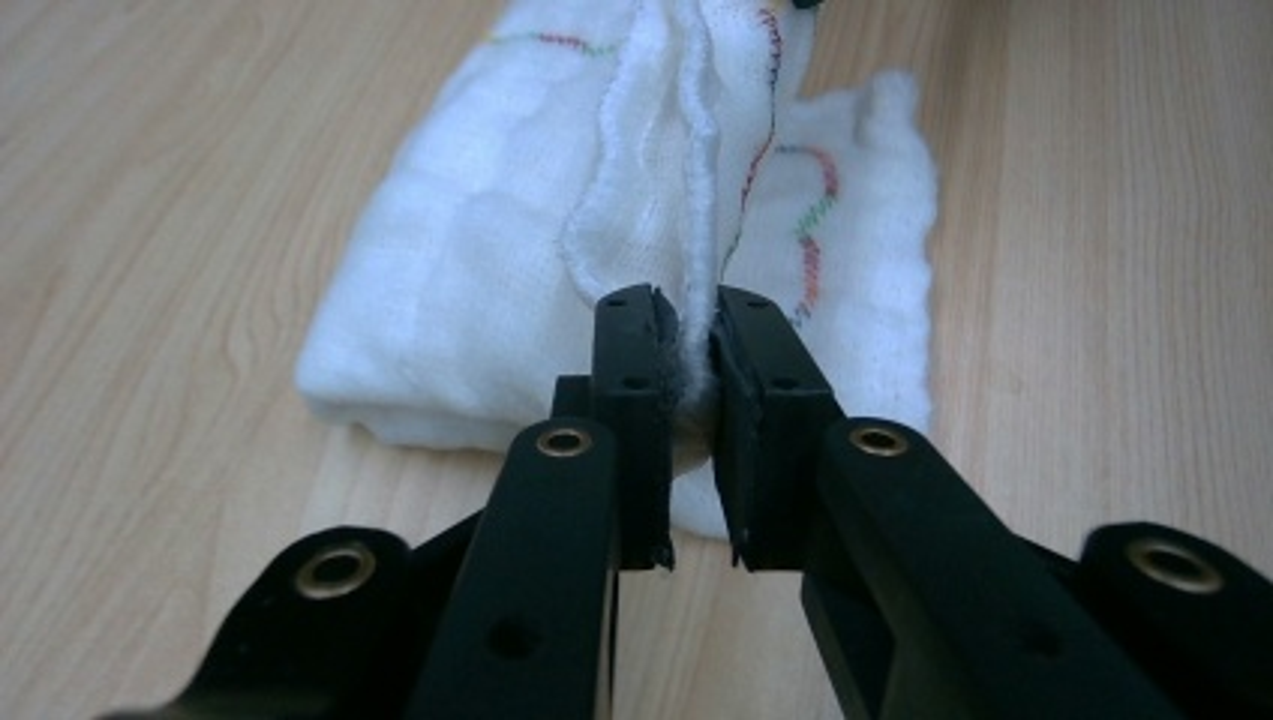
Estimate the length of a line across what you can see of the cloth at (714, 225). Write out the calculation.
Physical size ≈ 14.6 cm
Endpoints: (358, 225), (929, 225)
Size in the image = 929 - 358 = 571 px
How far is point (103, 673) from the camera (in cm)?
14.7
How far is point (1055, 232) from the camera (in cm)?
17.5
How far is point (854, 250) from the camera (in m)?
0.170
